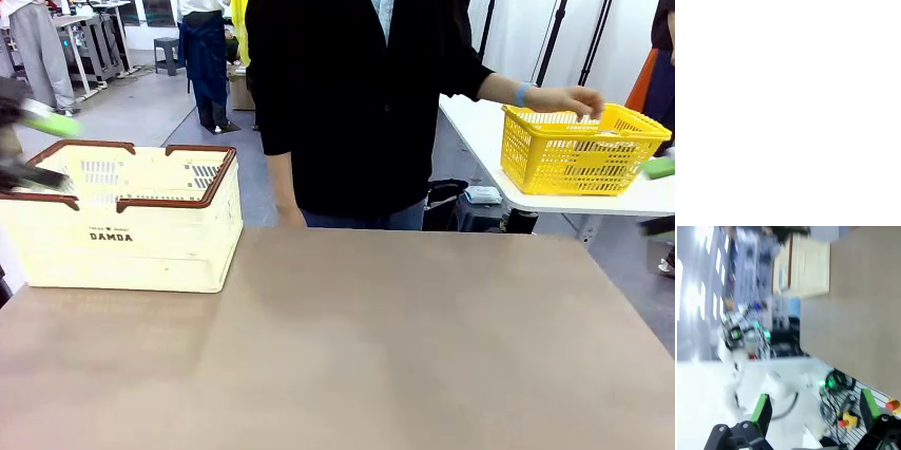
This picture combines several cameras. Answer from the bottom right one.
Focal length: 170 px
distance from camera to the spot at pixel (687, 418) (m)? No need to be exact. 1.36 m.
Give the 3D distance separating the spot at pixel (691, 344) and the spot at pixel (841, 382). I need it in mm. 3552 mm.
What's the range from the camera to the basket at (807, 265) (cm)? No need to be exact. 71 cm.
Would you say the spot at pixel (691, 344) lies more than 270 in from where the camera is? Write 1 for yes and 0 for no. 0
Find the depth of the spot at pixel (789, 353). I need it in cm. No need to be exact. 376 cm.
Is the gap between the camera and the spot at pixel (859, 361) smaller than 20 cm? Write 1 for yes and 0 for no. 0
